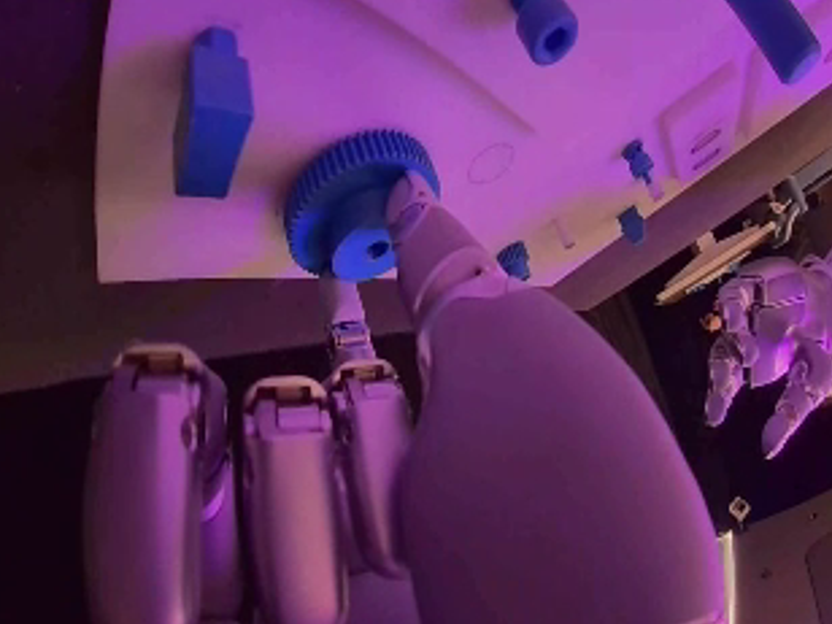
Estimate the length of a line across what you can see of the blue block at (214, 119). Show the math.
Real size ≈ 3.1 cm
Opposite edges: (201, 199), (229, 31)
Size in the image = √((229 - 201)² + (199 - 31)²) = 170 px
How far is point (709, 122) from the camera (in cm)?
17.0
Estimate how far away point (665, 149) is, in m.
0.20
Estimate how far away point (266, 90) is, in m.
0.08
